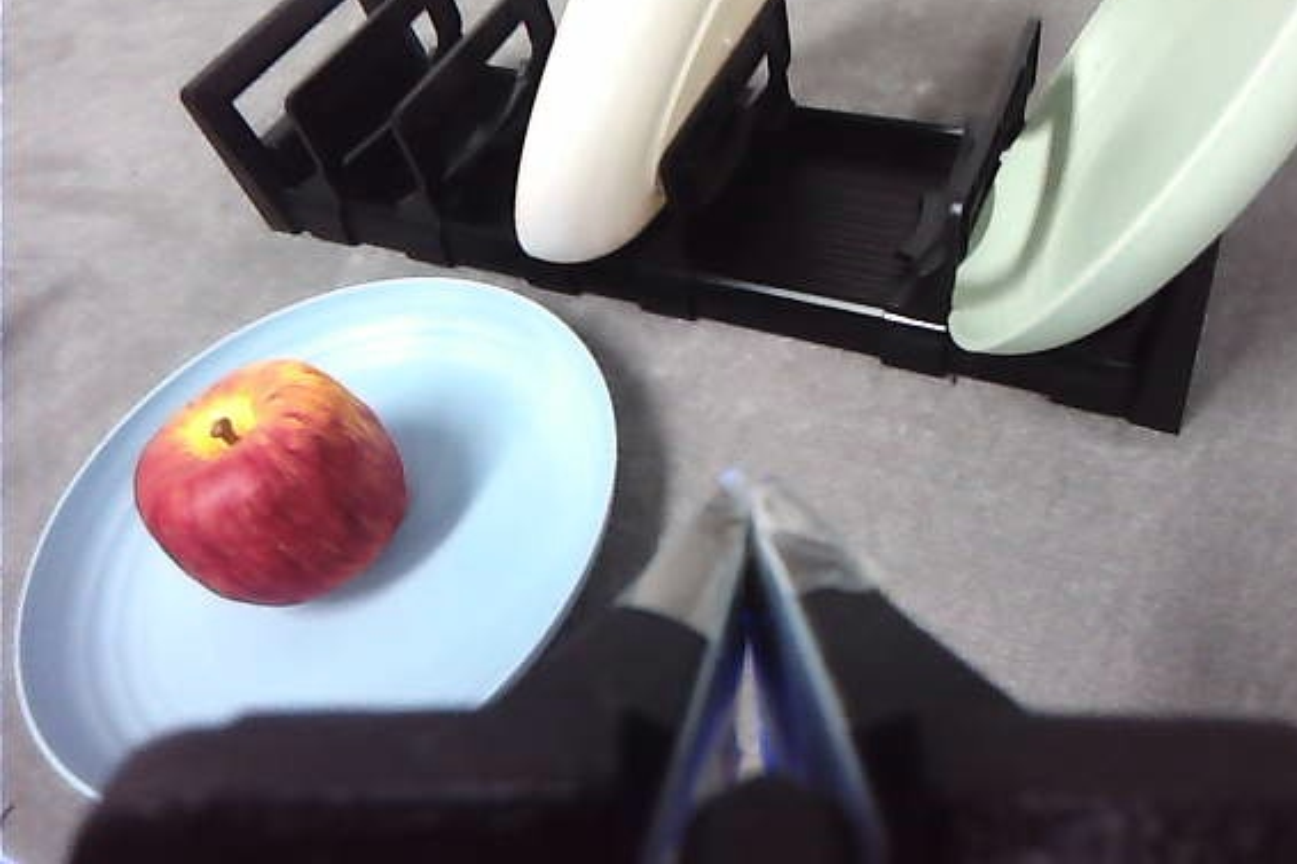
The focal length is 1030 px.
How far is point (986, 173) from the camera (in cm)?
35.4
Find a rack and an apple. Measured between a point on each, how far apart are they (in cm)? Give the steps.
Rack: at (803, 234), depth ≈ 41.6 cm
Apple: at (271, 482), depth ≈ 29.9 cm
Difference in the image plane ≈ 17.8 cm
Depth difference = 41.6 − 29.9 = 11.7 cm
Total distance = √(difference in the image plane² + depth difference²) = √(17.8² + 11.7²) = 21.3 cm
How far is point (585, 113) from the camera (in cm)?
28.2
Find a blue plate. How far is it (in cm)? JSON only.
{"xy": [493, 454], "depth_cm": 37.1}
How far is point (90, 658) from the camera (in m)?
0.33
